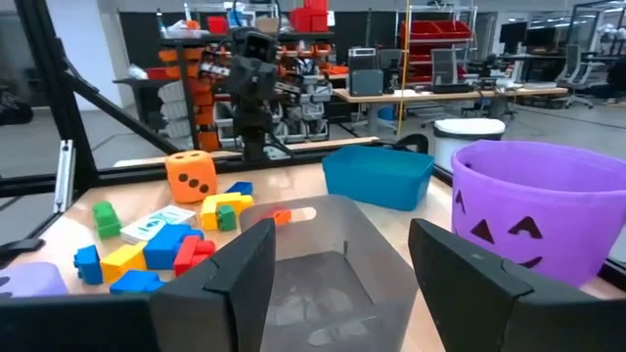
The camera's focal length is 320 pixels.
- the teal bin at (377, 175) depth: 53.2 cm.
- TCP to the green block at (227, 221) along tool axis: 33.2 cm.
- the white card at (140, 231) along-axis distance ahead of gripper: 30.5 cm.
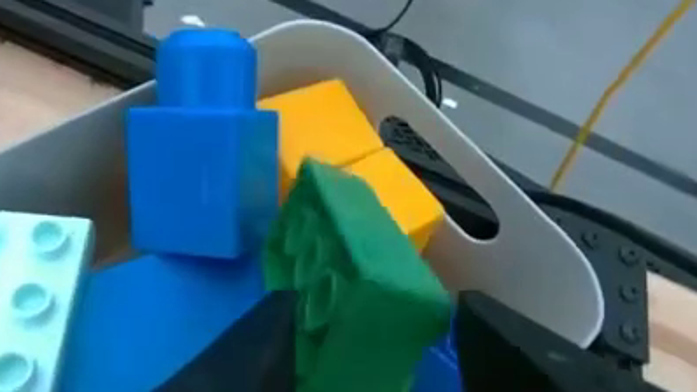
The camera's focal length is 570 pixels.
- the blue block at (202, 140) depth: 14.2 cm.
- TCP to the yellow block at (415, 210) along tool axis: 7.7 cm.
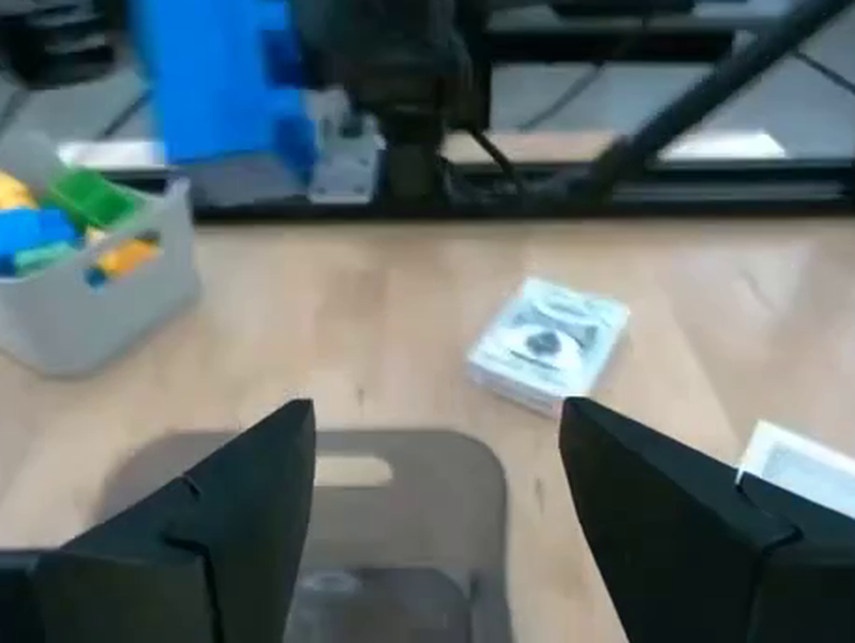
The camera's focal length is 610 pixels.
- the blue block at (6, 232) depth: 37.8 cm.
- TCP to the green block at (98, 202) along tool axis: 31.9 cm.
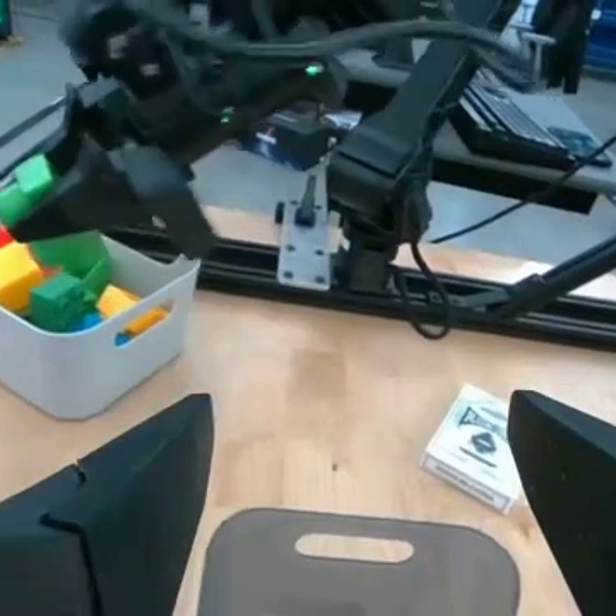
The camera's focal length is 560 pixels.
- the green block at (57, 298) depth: 37.0 cm.
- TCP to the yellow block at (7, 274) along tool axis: 26.8 cm.
